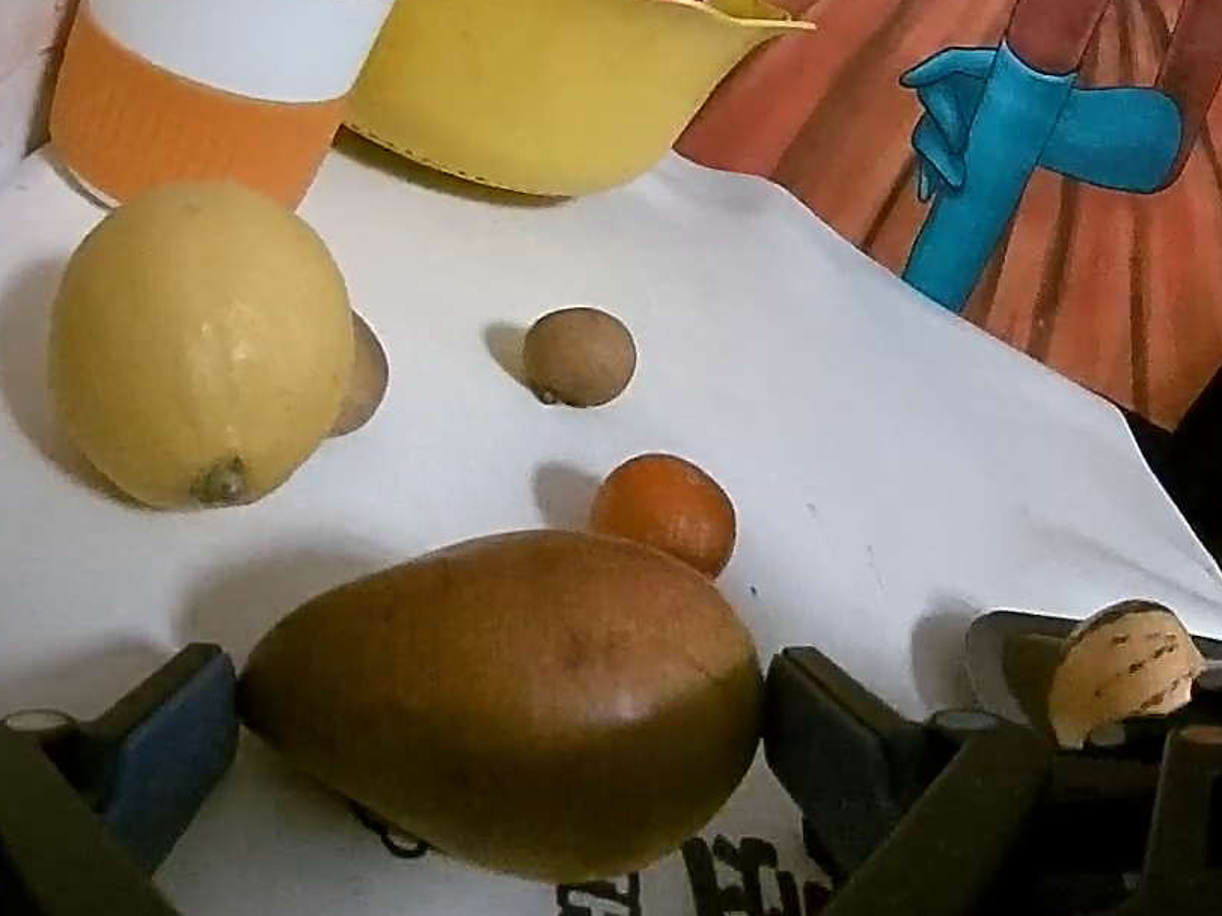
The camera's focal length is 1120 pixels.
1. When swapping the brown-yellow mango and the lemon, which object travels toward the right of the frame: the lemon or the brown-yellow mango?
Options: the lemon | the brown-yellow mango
the lemon
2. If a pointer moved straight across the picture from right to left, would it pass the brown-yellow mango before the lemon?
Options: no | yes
yes
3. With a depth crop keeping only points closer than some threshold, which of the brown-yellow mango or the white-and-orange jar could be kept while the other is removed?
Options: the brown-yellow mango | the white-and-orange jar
the brown-yellow mango
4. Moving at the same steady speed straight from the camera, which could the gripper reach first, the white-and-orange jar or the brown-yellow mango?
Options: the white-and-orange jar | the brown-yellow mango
the brown-yellow mango
